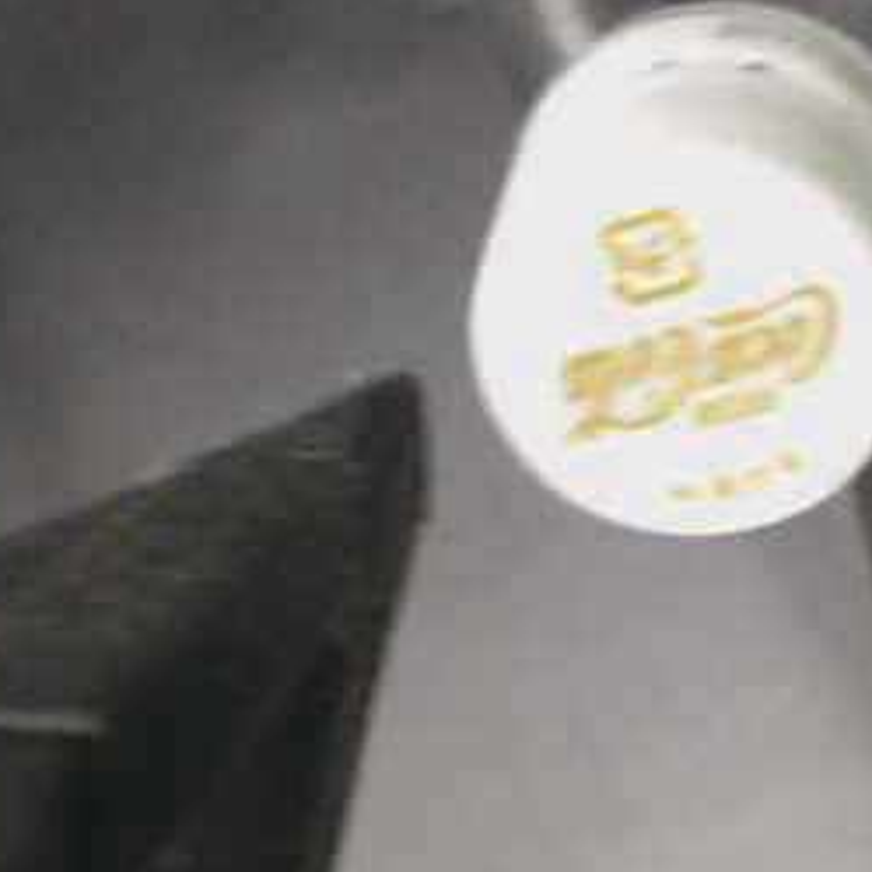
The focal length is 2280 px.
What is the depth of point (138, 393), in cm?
39.8
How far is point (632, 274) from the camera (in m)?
0.154
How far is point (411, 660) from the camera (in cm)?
41.5
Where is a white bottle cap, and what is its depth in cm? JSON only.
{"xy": [702, 327], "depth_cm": 15.4}
